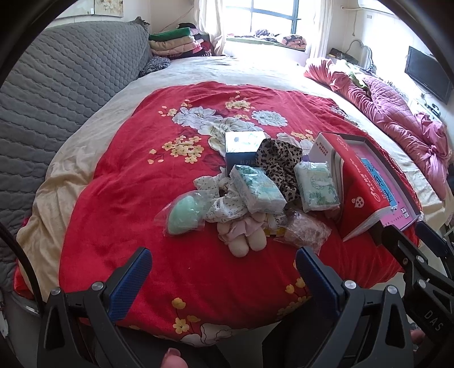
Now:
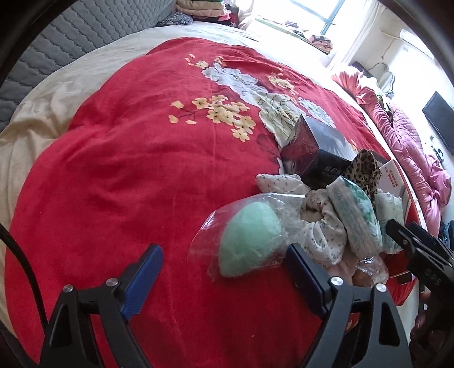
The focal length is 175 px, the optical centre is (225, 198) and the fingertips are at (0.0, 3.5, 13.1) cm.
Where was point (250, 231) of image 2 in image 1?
[179, 210]
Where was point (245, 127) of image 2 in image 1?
[195, 153]
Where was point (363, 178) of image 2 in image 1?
[271, 159]
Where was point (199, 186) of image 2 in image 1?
[162, 194]
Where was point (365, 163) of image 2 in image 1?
[272, 148]
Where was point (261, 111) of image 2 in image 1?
[211, 137]
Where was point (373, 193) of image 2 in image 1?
[292, 167]
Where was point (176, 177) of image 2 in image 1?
[151, 192]
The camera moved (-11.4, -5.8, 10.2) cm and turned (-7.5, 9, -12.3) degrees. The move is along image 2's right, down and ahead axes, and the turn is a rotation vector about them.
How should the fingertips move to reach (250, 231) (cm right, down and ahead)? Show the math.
In image 1: (179, 210)
Lens distortion: small
Without the rotation = (179, 210) rotated by (7.5, -9, 12.3) degrees = (149, 173)
Parallax in x = 149 - 250 = -101 px
Pixels from centre = 149 - 225 = -76 px
Depth = (focal length * move right - pixels from centre * move ahead) / parallax = (175 * (-11.4) - (-76) * 10.2) / (-101) = (-1995 - (-775.2)) / (-101) = -1219.8 / (-101) = 12.1 cm
Right of the camera = (x - centre x) * depth / focal length = (250 - 225) * 12.1 / 175 = 1.7 cm
Down from the camera = (y - centre y) * depth / focal length = (231 - 198) * 12.1 / 175 = 2.3 cm
Offset = (right, down, depth) - fingertips = (1.7, 2.3, 12.1) - (0.0, 3.5, 13.1) = (1.7, -1.2, -1.0) cm
Between the fingers? maybe
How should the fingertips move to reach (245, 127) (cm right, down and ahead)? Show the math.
In image 1: (195, 153)
Lens distortion: small
Without the rotation = (195, 153) rotated by (7.5, -9, 12.3) degrees = (178, 116)
Parallax in x = 178 - 245 = -67 px
Pixels from centre = 178 - 225 = -47 px
Depth = (focal length * move right - pixels from centre * move ahead) / parallax = (175 * (-11.4) - (-47) * 10.2) / (-67) = (-1995 - (-479.4)) / (-67) = -1515.6 / (-67) = 22.6 cm
Right of the camera ≈ 2.7 cm
Down from the camera ≈ -9.8 cm
Offset = (right, down, depth) - fingertips = (2.7, -9.8, 22.6) - (0.0, 3.5, 13.1) = (2.7, -13.3, 9.5) cm
Between the fingers? no
